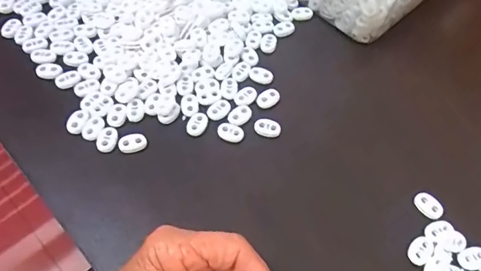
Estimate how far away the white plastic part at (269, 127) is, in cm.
35.9
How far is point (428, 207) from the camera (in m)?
0.32
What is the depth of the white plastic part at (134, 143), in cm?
34.6
